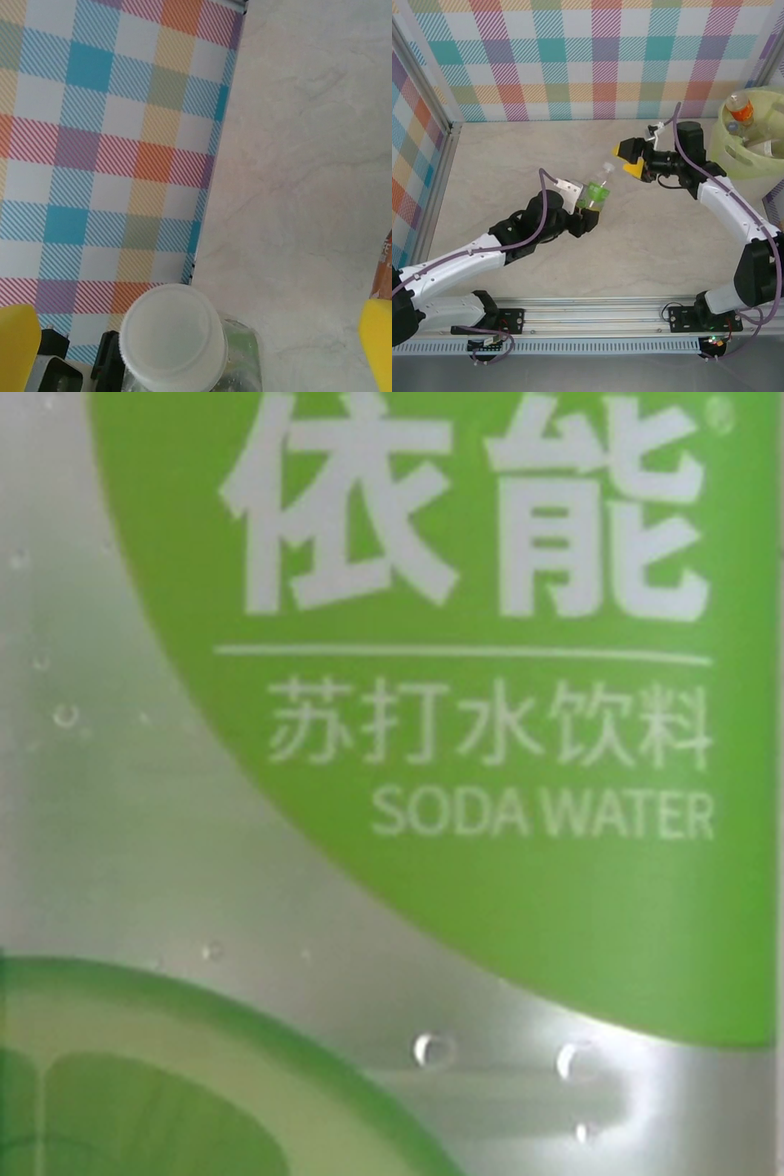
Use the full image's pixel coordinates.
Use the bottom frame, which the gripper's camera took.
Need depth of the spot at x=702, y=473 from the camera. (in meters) 0.062 m
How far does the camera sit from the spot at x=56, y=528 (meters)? 0.060 m
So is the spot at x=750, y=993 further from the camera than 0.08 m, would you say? No
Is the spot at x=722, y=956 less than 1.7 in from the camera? No
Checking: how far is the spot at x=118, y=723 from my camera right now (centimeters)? 5.8 cm
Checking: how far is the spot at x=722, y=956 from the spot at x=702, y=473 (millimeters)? 26 mm
